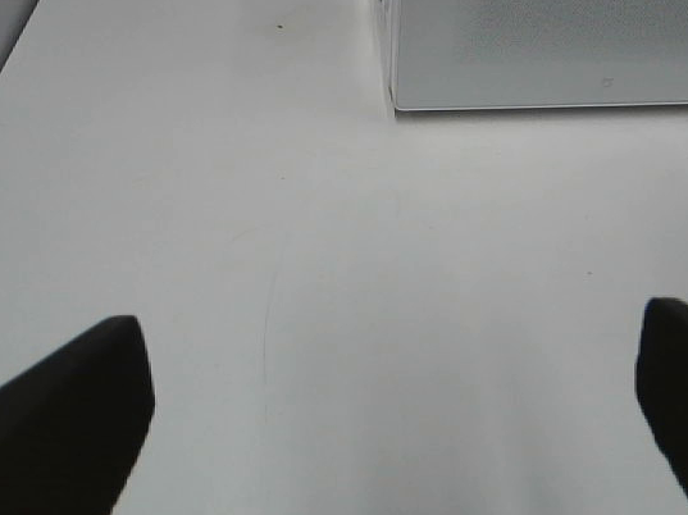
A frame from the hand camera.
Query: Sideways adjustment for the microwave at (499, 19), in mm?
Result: 83 millimeters to the right.
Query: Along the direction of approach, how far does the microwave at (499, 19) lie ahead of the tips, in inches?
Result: 15.4 inches more.
